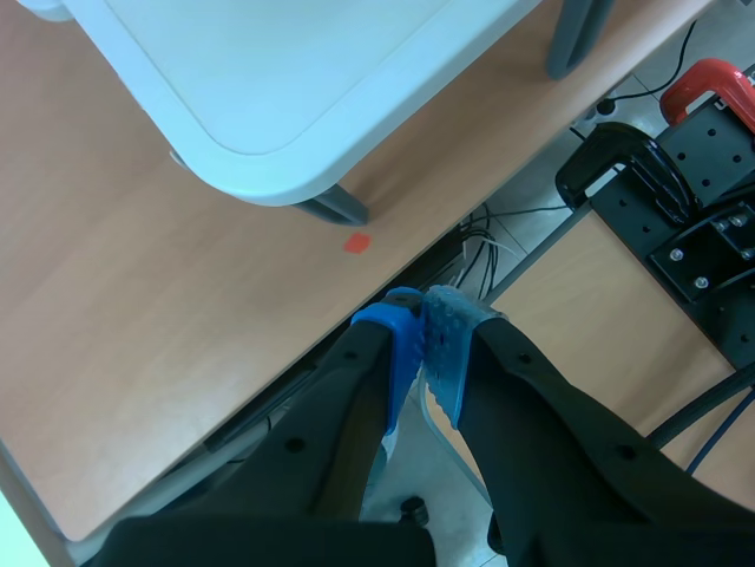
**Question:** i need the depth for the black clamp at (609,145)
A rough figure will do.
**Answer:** 41 cm

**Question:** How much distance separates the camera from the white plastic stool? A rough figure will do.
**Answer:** 24 cm

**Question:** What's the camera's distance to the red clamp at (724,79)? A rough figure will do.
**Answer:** 37 cm

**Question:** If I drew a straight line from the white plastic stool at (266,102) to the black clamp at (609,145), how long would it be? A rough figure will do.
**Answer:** 32 cm

